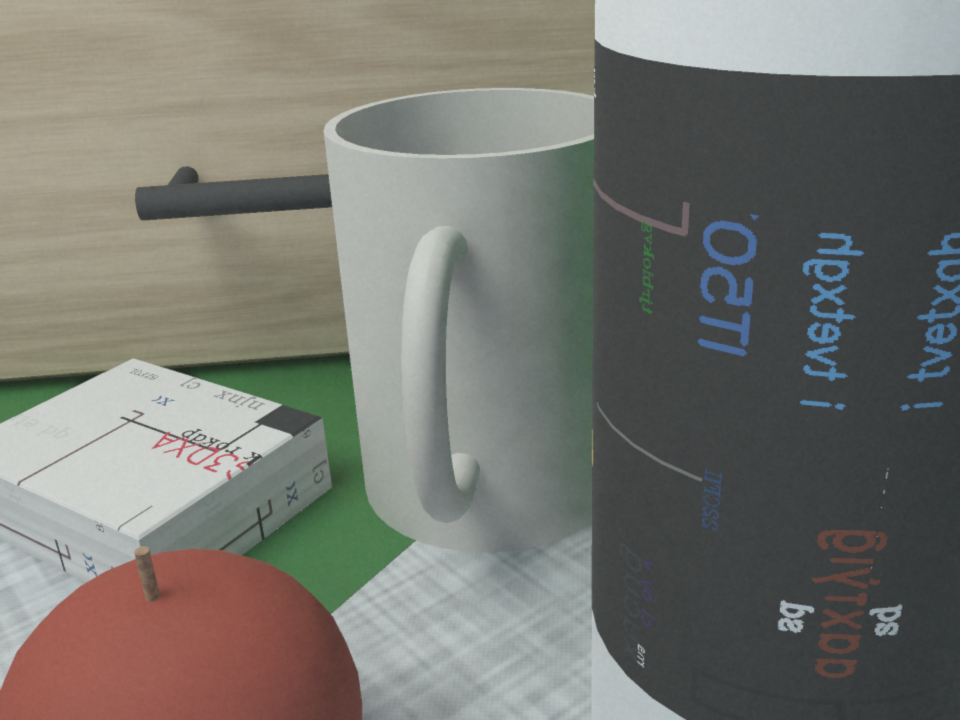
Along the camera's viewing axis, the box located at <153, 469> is 27.6 cm out.
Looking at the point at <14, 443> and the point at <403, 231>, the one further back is the point at <14, 443>.
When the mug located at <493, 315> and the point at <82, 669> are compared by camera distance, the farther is the mug located at <493, 315>.
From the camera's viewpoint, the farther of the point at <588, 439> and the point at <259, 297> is the point at <259, 297>.
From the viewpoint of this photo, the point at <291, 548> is 28.5 cm away.
